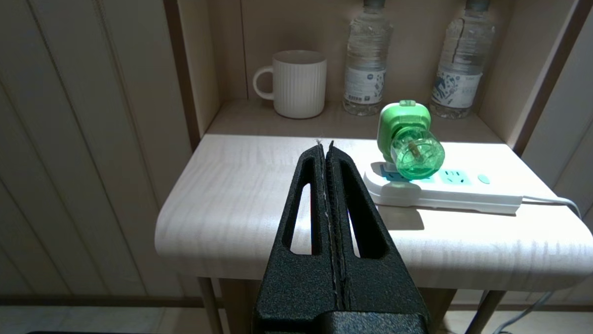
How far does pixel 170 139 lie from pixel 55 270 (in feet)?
2.373

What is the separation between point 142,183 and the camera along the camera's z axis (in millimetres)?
802

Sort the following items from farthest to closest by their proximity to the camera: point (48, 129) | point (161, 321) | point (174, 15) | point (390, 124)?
point (161, 321) → point (48, 129) → point (174, 15) → point (390, 124)

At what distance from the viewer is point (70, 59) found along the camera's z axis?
633mm

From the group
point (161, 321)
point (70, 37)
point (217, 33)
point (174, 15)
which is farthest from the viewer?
point (161, 321)

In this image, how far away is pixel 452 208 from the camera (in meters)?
0.356

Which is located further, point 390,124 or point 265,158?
point 265,158

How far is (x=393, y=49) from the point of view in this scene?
55.4 centimetres

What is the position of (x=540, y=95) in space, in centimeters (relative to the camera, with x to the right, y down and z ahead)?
(32.5, -9.6, 42.3)

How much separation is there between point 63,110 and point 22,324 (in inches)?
32.34

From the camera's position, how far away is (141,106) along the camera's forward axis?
26.74 inches

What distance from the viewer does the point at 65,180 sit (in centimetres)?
81.5

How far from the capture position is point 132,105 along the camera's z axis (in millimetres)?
677

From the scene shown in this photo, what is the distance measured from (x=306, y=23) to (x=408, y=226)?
1.237 ft

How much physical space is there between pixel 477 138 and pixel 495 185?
0.559 feet

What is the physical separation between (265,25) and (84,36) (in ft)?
1.166

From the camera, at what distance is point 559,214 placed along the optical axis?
35.0 centimetres

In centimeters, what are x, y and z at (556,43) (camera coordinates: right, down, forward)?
(31.8, -15.1, 38.9)

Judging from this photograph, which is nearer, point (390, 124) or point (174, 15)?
point (390, 124)

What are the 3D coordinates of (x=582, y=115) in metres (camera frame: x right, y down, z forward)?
(0.596, -0.106, 0.662)

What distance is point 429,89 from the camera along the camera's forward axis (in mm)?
587

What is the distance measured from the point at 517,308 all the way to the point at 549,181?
1.611 ft
